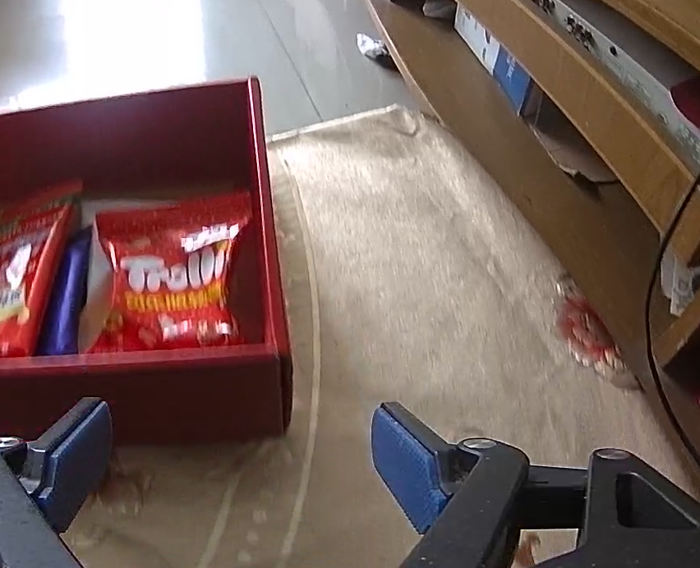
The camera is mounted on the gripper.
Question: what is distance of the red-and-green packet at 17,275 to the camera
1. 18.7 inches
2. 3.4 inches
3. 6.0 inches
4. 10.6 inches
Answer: 4.

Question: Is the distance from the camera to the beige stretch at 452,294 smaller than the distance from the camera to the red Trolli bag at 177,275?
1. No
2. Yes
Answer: 1.

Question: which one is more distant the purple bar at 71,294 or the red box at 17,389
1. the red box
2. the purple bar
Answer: 2.

